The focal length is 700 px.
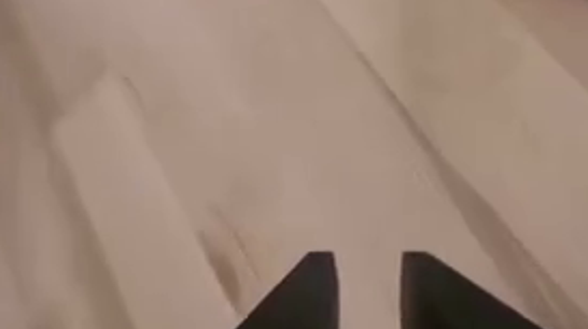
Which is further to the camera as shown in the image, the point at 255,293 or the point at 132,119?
the point at 132,119

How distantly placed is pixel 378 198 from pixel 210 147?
0.256 feet

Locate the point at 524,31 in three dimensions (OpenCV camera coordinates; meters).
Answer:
(0.082, -0.047, 0.242)

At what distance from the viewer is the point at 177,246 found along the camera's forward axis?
28.7cm

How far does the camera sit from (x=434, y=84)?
25.3 cm

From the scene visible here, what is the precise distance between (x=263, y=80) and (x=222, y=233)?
64mm

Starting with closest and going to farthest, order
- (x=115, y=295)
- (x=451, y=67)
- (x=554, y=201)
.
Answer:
1. (x=554, y=201)
2. (x=451, y=67)
3. (x=115, y=295)

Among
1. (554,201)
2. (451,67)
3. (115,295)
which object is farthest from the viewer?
(115,295)

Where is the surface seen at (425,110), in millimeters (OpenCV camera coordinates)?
(48, -20, 252)

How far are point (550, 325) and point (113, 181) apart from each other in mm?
190

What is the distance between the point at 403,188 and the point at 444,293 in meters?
0.163

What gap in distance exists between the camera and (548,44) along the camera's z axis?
0.237 m

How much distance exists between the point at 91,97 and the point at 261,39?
0.091 metres

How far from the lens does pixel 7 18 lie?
0.371 meters

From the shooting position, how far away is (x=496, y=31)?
0.247 meters

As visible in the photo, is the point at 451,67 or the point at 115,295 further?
the point at 115,295

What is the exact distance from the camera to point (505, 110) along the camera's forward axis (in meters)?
0.239

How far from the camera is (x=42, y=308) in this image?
0.311 metres

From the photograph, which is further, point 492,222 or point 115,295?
point 115,295

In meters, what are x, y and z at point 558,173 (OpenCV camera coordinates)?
(0.088, 0.003, 0.227)

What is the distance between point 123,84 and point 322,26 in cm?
9.9

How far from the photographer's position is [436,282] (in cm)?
9.2

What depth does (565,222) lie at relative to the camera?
0.222 m
